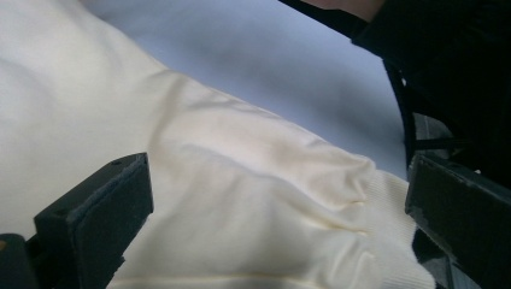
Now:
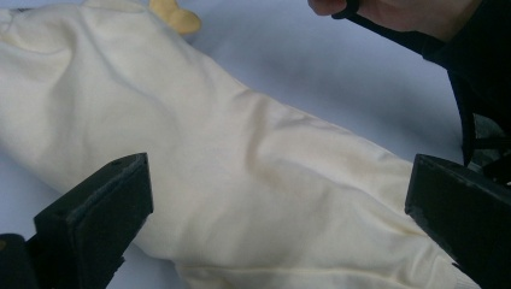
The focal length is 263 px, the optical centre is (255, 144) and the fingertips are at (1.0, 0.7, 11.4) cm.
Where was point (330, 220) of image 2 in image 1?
[235, 215]
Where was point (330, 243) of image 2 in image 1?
[230, 243]
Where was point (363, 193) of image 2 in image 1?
[287, 184]
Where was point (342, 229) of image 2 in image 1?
[249, 225]
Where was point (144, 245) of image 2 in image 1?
out of view
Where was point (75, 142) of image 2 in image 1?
out of view
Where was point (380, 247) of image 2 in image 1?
[295, 245]
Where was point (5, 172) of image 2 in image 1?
out of view
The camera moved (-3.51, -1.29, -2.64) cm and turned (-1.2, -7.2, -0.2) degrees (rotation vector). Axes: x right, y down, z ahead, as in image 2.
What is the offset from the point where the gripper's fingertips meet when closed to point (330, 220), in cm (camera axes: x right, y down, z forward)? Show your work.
In image 1: (235, 215)
Lens distortion: small
Corrected for the turn = (235, 215) rotated by (1.2, 7.2, 0.2) degrees = (268, 209)
Shift in x = 268 - 330 = -62 px
Pixels from centre = 268 - 255 = 13 px
Depth = (focal length * move right - pixels from centre * move ahead) / shift = (263 * (-3.51) - 13 * (-2.64)) / (-62) = (-923.13 - (-34.32)) / (-62) = -888.81 / (-62) = 14.3 cm
Right of the camera = (x - centre x) * depth / focal length = (330 - 255) * 14.3 / 263 = 4.1 cm
Down from the camera = (y - centre y) * depth / focal length = (220 - 144) * 14.3 / 263 = 4.1 cm
From the fingertips = (right, down, depth) - fingertips = (4.1, 4.1, 14.3) - (1.0, 0.7, 11.4) = (3.1, 3.4, 2.9) cm
Would closing now pinch that exact spot? no
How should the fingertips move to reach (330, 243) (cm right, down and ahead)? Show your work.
In image 1: (230, 243)
Lens distortion: small
Corrected for the turn = (230, 243) rotated by (1.2, 7.2, 0.2) degrees = (263, 236)
Shift in x = 263 - 330 = -67 px
Pixels from centre = 263 - 255 = 8 px
Depth = (focal length * move right - pixels from centre * move ahead) / shift = (263 * (-3.51) - 8 * (-2.64)) / (-67) = (-923.13 - (-21.12)) / (-67) = -902.01 / (-67) = 13.5 cm
Right of the camera = (x - centre x) * depth / focal length = (330 - 255) * 13.5 / 263 = 3.8 cm
Down from the camera = (y - centre y) * depth / focal length = (243 - 144) * 13.5 / 263 = 5.1 cm
From the fingertips = (right, down, depth) - fingertips = (3.8, 5.1, 13.5) - (1.0, 0.7, 11.4) = (2.8, 4.4, 2.1) cm
Would closing now pinch that exact spot? no
